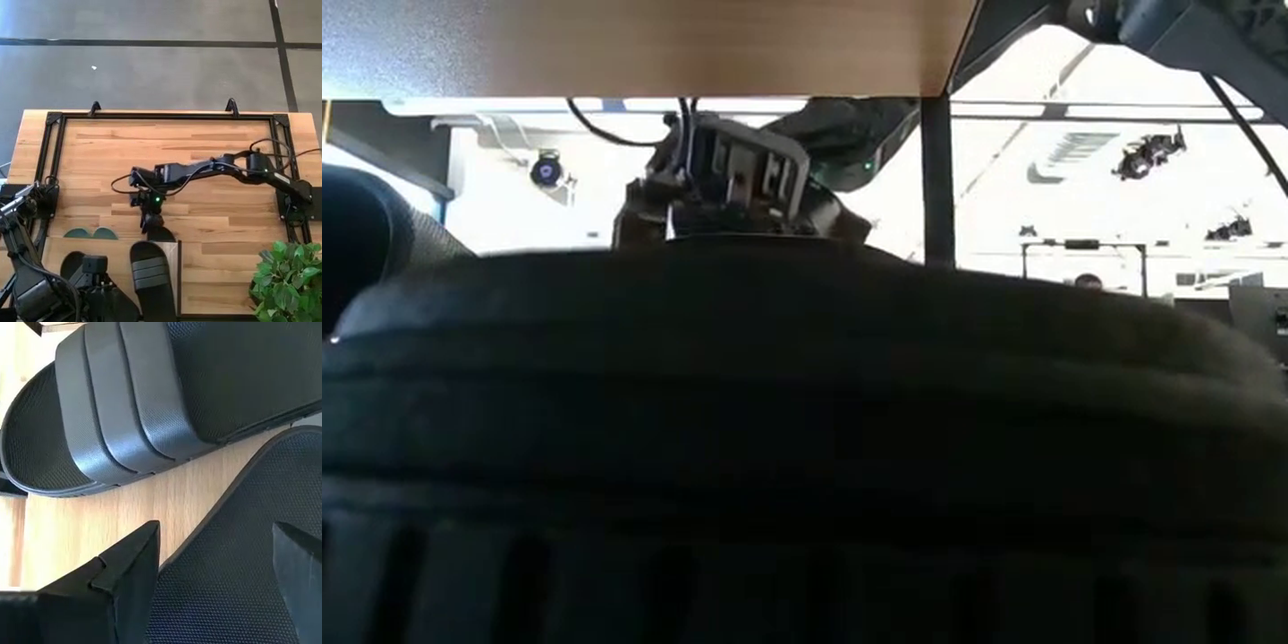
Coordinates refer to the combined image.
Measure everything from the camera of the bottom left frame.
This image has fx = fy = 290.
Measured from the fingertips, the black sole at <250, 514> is 70 mm away.
